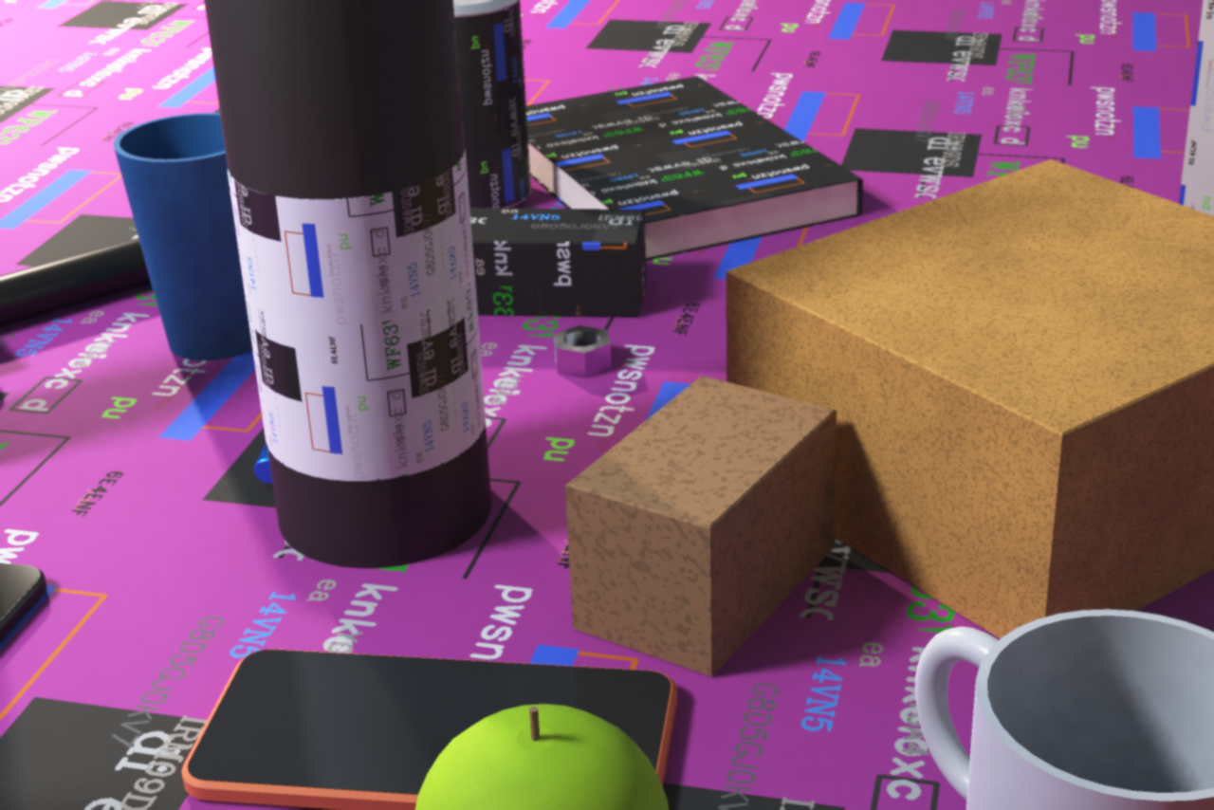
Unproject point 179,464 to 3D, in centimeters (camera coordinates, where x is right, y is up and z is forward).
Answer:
(-18.6, -2.6, 79.3)

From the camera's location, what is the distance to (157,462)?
795mm

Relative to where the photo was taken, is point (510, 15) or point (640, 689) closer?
point (640, 689)

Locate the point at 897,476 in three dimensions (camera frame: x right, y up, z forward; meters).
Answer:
(0.108, -0.027, 0.677)

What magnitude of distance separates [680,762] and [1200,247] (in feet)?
1.006

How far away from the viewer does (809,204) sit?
0.997 metres

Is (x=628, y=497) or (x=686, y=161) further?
(x=686, y=161)

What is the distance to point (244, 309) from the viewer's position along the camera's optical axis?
87.6cm

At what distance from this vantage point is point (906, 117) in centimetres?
115.2

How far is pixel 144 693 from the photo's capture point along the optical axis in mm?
648

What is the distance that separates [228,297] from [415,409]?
0.708 ft

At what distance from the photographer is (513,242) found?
0.894 meters

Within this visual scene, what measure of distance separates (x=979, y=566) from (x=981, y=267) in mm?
130

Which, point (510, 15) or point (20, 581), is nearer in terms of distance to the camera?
point (20, 581)

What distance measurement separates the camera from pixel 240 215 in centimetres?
66.7

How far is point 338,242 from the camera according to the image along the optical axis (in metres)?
0.648

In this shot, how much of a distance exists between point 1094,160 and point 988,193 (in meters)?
0.317
